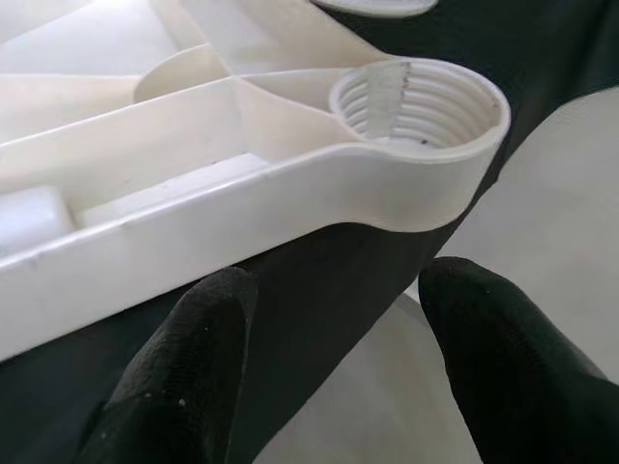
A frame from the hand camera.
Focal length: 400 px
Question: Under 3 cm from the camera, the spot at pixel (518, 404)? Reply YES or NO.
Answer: NO

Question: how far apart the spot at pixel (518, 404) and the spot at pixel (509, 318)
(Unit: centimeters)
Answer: ~1.4 cm

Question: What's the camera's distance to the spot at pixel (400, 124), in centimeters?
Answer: Approximately 16.3 cm.

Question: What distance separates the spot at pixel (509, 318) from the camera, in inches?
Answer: 2.7 in from the camera.

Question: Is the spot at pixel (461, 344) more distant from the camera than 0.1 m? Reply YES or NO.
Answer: NO

